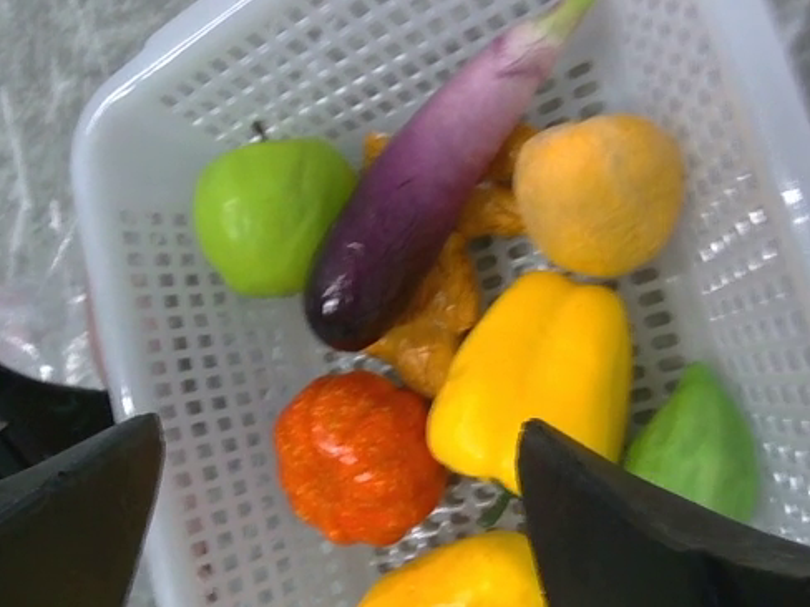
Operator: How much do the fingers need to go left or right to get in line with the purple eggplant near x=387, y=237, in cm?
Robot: right by 1.6 centimetres
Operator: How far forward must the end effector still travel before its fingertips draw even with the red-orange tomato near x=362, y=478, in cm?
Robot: around 5.2 centimetres
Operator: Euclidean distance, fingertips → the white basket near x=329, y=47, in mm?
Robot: around 196 millimetres
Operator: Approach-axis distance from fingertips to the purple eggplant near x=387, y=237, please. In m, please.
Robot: around 0.117 metres
